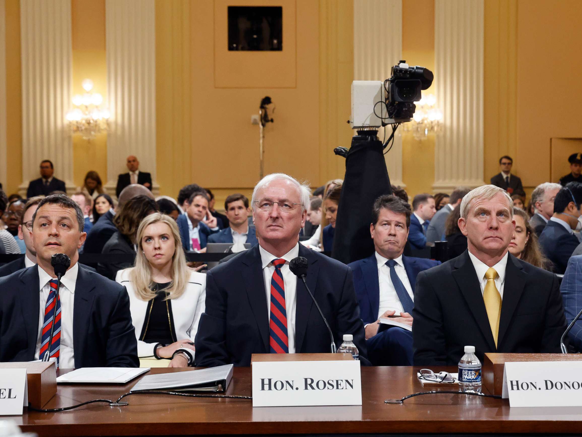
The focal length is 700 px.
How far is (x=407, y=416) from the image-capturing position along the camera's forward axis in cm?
165

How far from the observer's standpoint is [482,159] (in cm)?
1098

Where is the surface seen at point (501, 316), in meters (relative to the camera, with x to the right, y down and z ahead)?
(0.74, 0.34, 2.49)

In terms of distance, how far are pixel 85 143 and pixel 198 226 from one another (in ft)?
15.9

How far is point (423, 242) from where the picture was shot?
18.6 feet

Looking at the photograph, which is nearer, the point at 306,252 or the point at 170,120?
the point at 306,252

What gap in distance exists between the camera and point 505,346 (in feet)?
8.11

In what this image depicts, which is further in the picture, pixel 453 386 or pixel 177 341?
pixel 177 341

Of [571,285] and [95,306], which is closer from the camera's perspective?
[95,306]

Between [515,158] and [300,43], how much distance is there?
3844 millimetres

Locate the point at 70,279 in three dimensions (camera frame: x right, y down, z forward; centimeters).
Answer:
(-82, 23, 259)

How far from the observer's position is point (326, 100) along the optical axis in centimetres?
1096

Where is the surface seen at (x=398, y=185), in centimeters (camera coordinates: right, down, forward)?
(165, -50, 1076)

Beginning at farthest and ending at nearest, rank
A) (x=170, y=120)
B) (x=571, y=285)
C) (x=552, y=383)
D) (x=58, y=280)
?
1. (x=170, y=120)
2. (x=571, y=285)
3. (x=58, y=280)
4. (x=552, y=383)

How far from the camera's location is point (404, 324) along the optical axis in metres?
3.28

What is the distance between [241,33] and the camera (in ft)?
36.0

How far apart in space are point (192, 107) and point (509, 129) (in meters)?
4.99

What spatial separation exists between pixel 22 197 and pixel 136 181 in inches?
66.8

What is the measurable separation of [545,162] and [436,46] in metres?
2.51

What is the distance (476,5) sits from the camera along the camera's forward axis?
11.0 metres

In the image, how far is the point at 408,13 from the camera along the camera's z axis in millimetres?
11055

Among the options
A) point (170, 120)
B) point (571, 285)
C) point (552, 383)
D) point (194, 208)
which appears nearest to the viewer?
point (552, 383)

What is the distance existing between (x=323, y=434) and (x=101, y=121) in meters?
9.73
